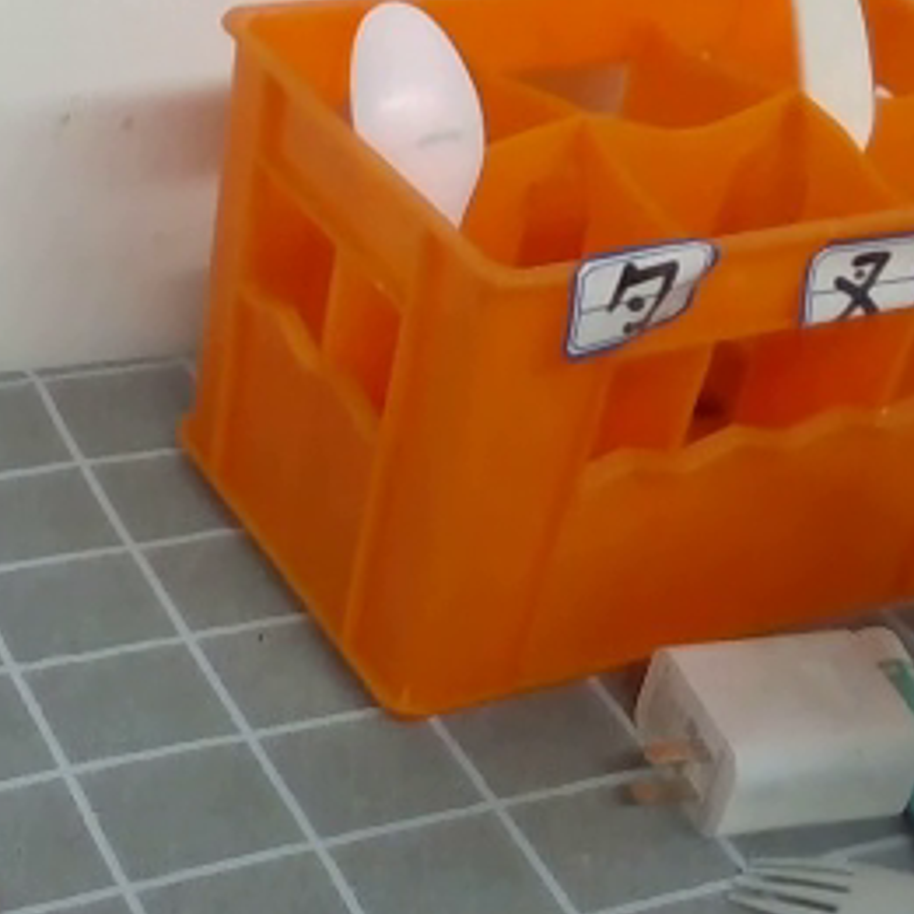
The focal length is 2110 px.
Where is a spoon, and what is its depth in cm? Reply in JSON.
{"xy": [421, 117], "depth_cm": 51.8}
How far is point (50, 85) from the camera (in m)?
0.585
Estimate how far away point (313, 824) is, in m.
0.504
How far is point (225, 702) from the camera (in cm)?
53.4
